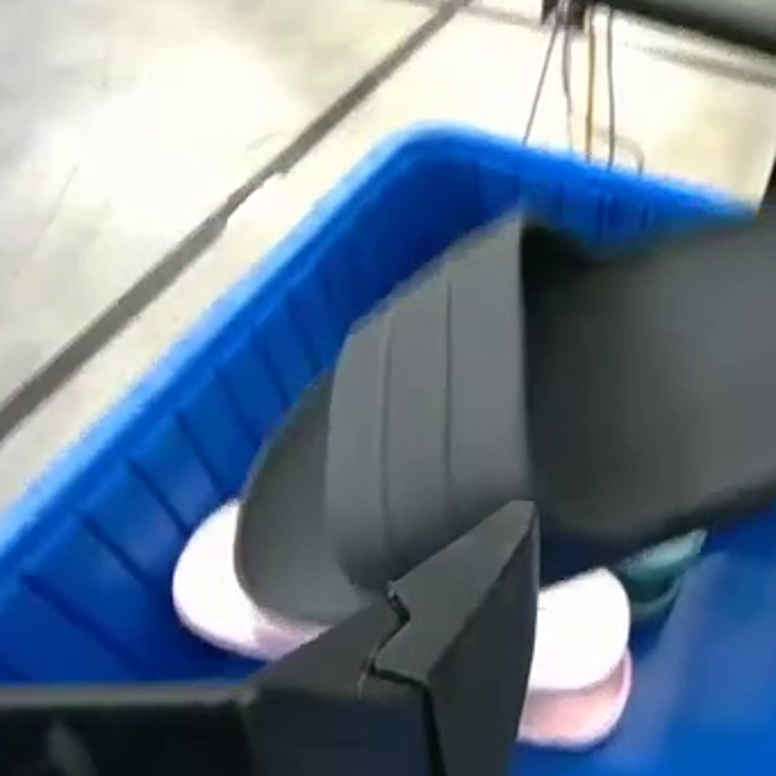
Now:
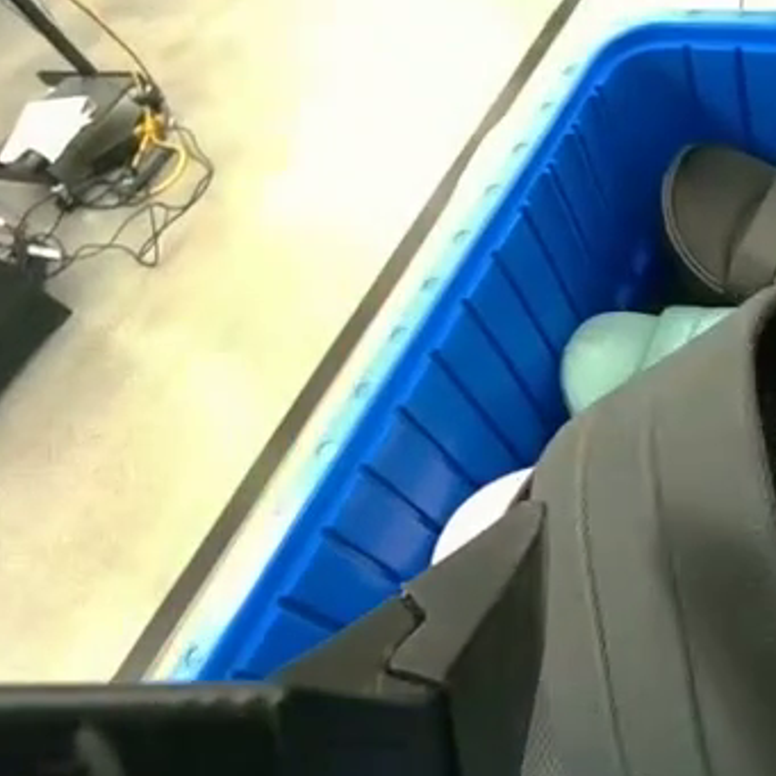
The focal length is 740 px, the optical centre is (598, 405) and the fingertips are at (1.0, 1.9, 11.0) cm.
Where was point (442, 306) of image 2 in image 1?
[232, 327]
